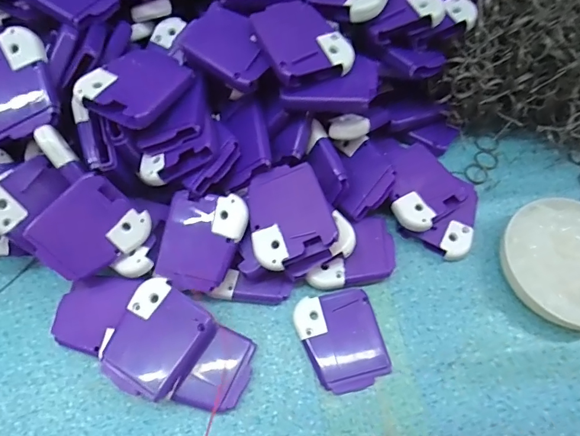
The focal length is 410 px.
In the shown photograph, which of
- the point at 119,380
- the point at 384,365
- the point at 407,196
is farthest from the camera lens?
the point at 407,196

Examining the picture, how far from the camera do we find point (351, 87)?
0.859ft

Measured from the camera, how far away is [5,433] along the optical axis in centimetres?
24.2

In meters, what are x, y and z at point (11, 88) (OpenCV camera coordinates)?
(-0.171, -0.079, 0.252)

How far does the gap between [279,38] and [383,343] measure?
206 mm

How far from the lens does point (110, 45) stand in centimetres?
28.7

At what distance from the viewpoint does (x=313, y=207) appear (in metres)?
0.26

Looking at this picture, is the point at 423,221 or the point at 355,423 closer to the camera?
the point at 355,423

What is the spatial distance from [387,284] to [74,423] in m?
0.21

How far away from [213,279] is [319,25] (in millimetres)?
180

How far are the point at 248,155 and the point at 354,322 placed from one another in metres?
0.13

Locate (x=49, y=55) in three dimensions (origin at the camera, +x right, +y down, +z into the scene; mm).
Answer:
(-155, -104, 265)

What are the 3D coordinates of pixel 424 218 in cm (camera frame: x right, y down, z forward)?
(9.2, 0.1, 27.9)

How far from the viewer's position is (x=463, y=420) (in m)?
0.25

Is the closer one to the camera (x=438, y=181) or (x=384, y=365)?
(x=384, y=365)

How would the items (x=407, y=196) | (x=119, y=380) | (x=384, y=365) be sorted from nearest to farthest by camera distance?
(x=119, y=380)
(x=384, y=365)
(x=407, y=196)

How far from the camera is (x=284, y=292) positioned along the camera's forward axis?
0.27 m

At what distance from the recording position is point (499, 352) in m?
0.27

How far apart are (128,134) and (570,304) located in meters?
0.30

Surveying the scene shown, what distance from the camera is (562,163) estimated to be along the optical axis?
0.34m

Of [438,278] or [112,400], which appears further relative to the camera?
[438,278]

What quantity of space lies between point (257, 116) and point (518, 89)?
196 mm

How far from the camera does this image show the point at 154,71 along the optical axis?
262 mm
